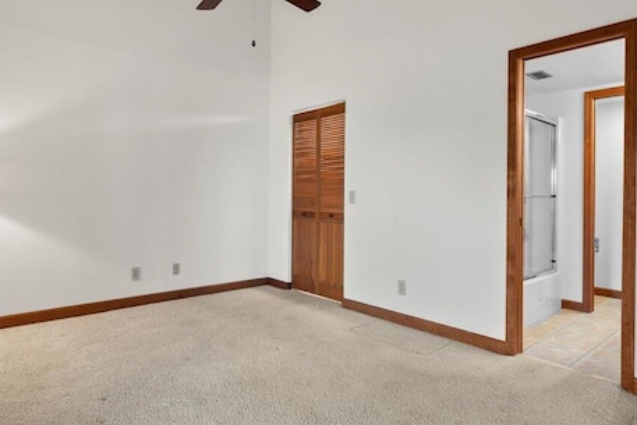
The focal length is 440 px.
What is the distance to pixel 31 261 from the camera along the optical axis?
3.87m

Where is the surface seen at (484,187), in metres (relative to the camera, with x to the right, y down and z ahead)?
(1.23, -0.19, 3.23)

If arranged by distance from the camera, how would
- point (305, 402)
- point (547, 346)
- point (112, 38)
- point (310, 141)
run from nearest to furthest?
point (305, 402) < point (547, 346) < point (112, 38) < point (310, 141)

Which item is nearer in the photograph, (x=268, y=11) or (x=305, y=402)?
(x=305, y=402)

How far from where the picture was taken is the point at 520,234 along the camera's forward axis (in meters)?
3.08

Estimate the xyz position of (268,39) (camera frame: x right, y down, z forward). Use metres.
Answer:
(-0.61, -2.12, 5.30)

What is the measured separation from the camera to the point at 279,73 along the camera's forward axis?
17.1 ft

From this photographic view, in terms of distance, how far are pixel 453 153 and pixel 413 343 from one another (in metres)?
1.50

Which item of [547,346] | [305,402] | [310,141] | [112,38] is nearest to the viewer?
[305,402]

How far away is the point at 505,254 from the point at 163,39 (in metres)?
3.89

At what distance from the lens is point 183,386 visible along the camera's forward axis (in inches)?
104

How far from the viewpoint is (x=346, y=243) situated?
440cm

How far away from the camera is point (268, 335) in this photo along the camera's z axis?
3577mm

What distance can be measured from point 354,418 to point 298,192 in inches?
125

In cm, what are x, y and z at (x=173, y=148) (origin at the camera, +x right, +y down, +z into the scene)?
(-154, -68, 465)

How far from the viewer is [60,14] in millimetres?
3902

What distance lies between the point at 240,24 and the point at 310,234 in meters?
2.57

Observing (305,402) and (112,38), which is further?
(112,38)

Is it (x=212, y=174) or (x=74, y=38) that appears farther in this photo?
(x=212, y=174)

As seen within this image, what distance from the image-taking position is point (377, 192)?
407 centimetres

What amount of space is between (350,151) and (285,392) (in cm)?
247

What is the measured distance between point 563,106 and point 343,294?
3.13m

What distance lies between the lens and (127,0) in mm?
4263
